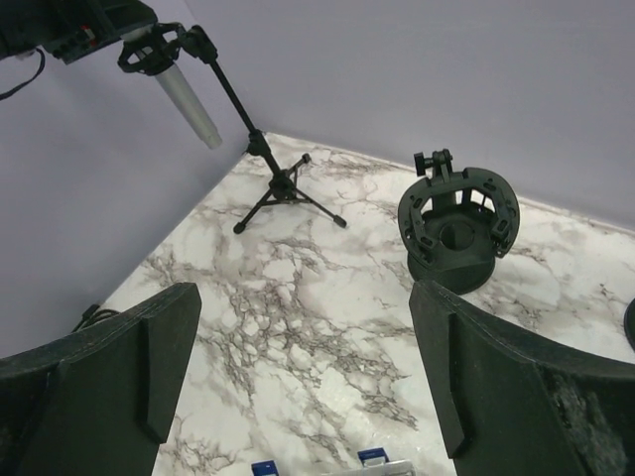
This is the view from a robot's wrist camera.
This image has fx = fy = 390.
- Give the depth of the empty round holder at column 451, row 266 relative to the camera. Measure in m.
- 0.373 m
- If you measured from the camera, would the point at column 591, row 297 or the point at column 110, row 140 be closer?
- the point at column 591, row 297
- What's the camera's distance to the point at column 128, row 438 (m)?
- 0.094 m
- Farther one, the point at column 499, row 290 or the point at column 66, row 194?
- the point at column 66, row 194
